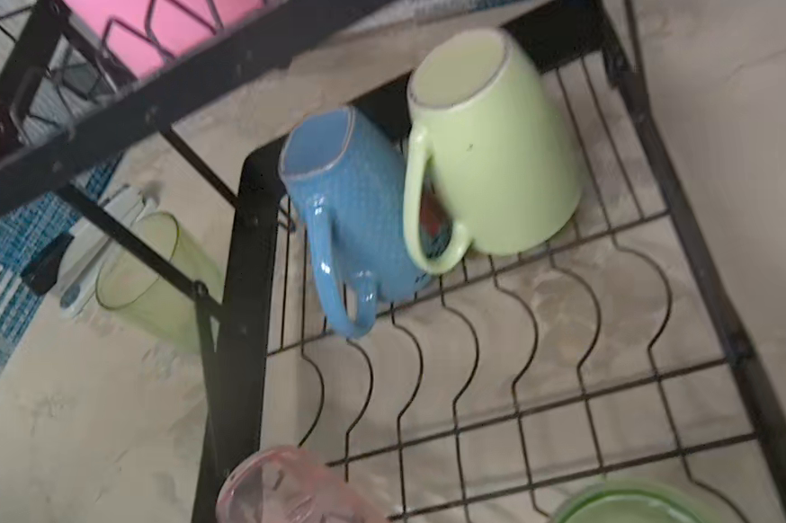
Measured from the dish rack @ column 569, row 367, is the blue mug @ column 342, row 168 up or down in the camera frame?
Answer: up
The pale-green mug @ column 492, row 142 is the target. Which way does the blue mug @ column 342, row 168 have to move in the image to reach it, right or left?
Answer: right
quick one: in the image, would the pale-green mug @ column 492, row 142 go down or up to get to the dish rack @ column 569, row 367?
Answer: down
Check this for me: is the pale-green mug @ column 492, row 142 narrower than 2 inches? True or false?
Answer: False.
